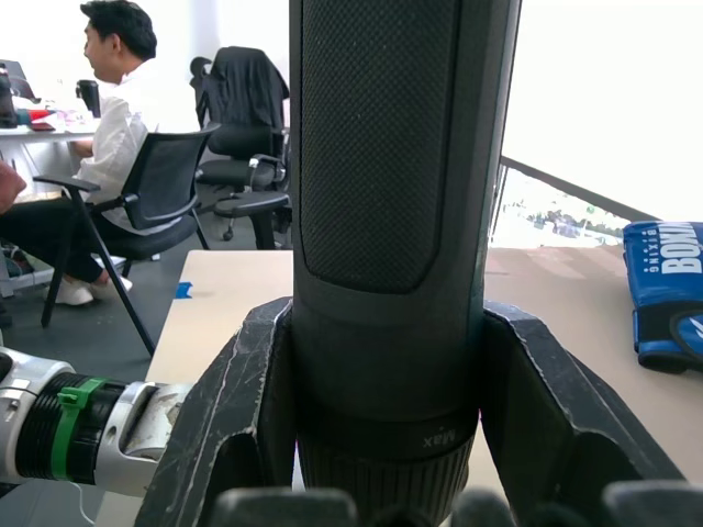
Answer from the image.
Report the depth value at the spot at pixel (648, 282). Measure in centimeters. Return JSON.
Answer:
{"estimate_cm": 53.9}
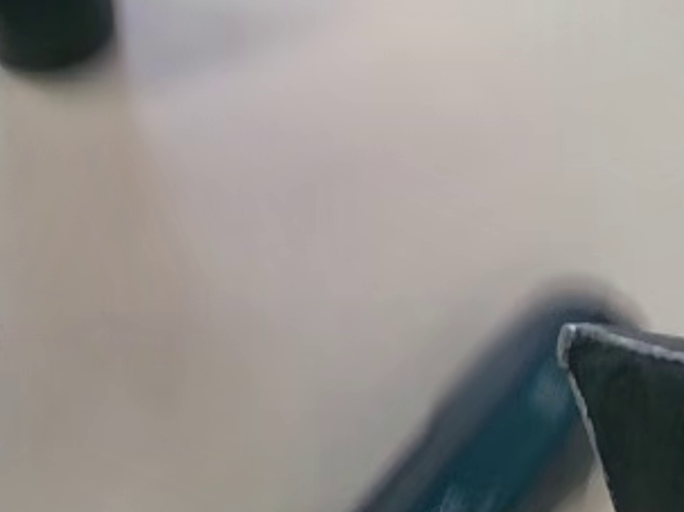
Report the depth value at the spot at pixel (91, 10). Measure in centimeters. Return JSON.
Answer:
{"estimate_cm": 26.5}
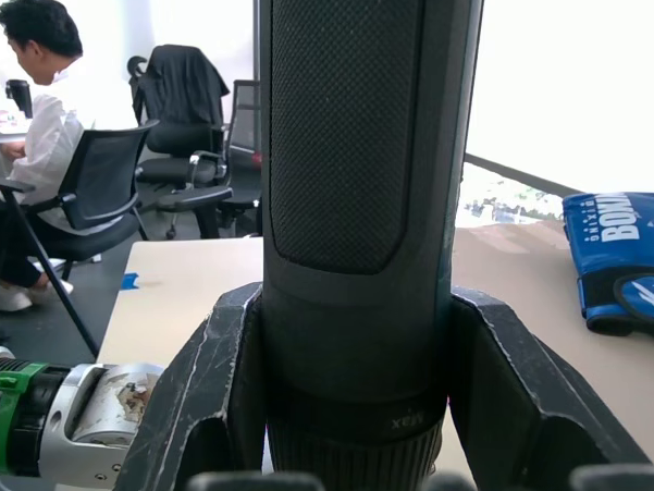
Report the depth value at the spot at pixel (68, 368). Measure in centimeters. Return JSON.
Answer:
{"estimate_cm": 23.7}
